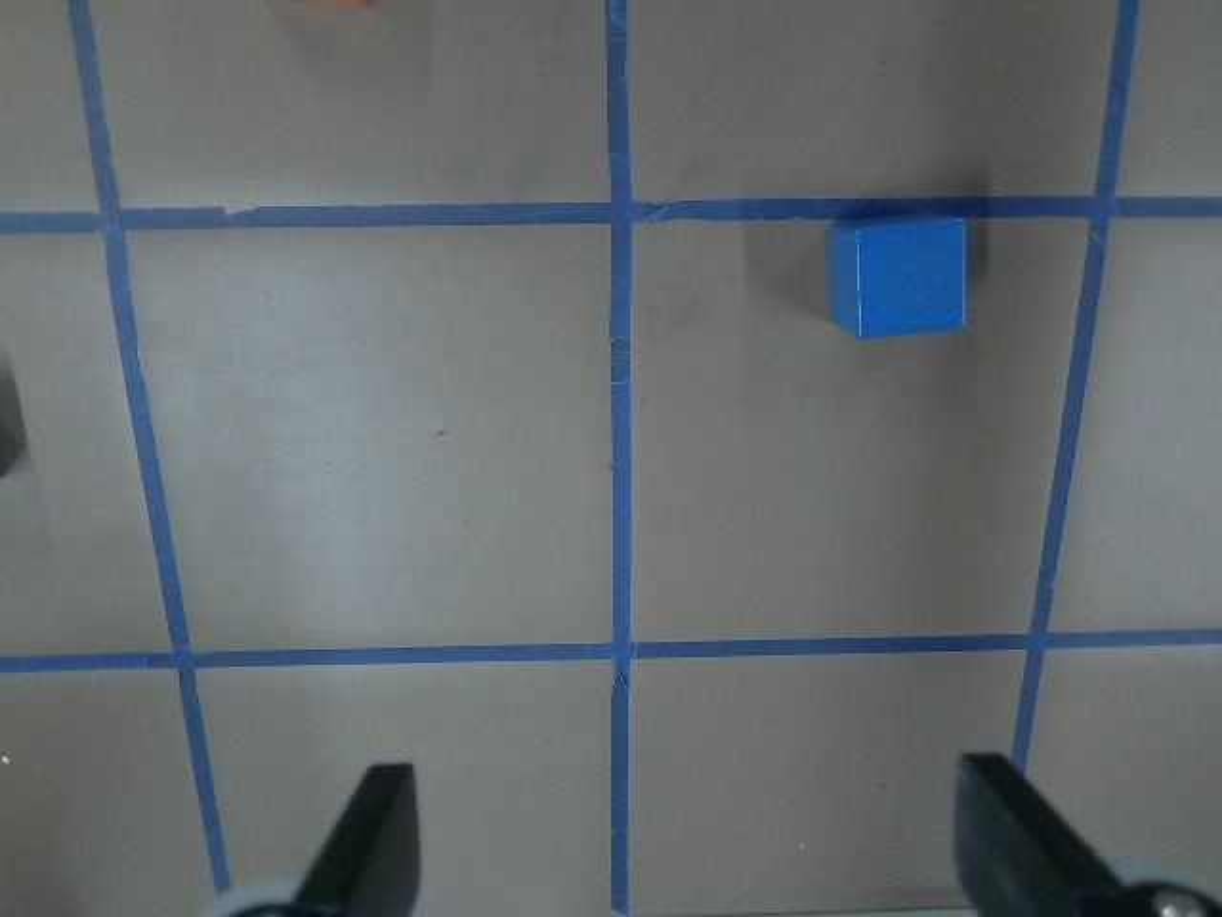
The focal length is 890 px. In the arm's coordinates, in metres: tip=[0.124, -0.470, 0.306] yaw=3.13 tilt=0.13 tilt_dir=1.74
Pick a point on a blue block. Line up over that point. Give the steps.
Blue block: at (898, 272)
Where the gripper would land: (624, 430)
Offset right in the picture ≈ 0.120 m
Offset up in the picture ≈ 0.079 m
Picture right, in the arm's axes = (cos(yaw), sin(yaw)) = (cos(3.13), sin(3.13)) = (-1.000, 0.012)
Picture up, in the arm's axes = (-sin(yaw), cos(yaw)) = (-0.012, -1.000)
Move = offset right × picture right + offset up × picture up = 0.120 × (-1.000, 0.012) + 0.079 × (-0.012, -1.000) = (-0.121, -0.078) m
Target = tip + move = (0.124, -0.470) + (-0.121, -0.078) = (0.003, -0.548) m
Distance to move = √((-0.121)² + (-0.078)²) = 0.144 m
Lined up before the move (within 0.02 m)? 0.144 ≥ 0.02, so no
